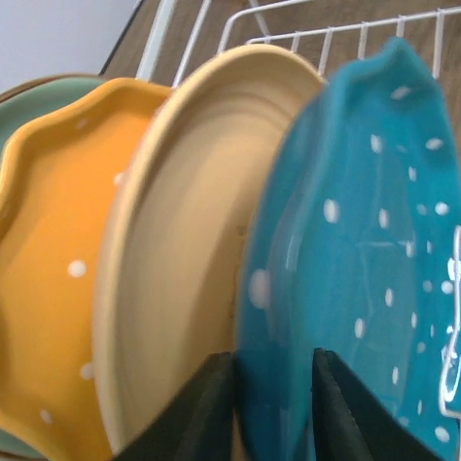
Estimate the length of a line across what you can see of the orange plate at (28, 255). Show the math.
True size ≈ 12.8 cm
Edge pixels: (20, 437), (74, 103)
Apparent size = √((74 − 20)² + (437 − 103)²) = 338 px
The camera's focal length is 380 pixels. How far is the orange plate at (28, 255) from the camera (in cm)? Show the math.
Depth = focal length × true size / apparent size = 380 × 12.8 / 338 = 14.4 cm
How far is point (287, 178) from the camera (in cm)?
8.7
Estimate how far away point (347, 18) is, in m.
0.359
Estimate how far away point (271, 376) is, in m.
0.083
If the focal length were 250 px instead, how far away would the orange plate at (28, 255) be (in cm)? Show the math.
Depth = focal length × true size / apparent size = 250 × 12.8 / 338 = 9.5 cm
